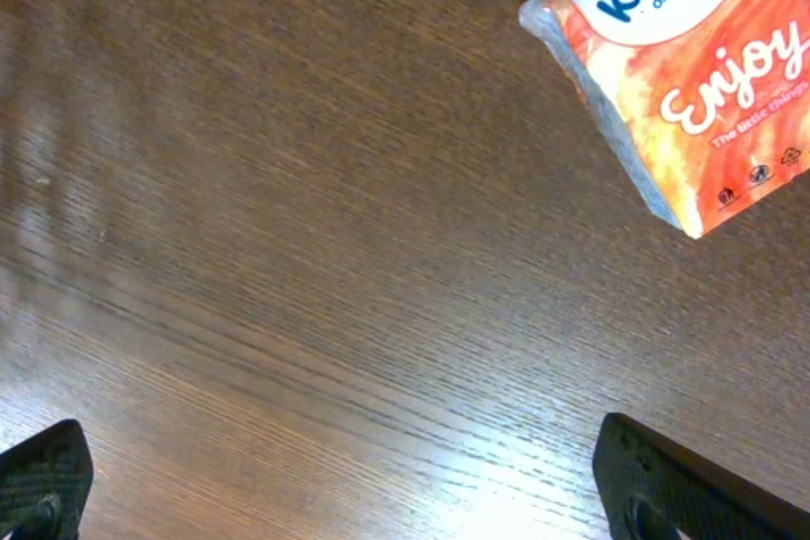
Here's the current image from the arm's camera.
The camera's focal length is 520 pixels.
Question: Shift the hand to face the orange tissue pack at [704, 86]: how much over and up or down? Tell me briefly.
Answer: Just 8.3 cm to the right and 5.7 cm up.

Question: Along the viewing direction, how far away is the orange tissue pack at [704, 86]? Tell me briefly.
Answer: 11.7 cm, roughly.

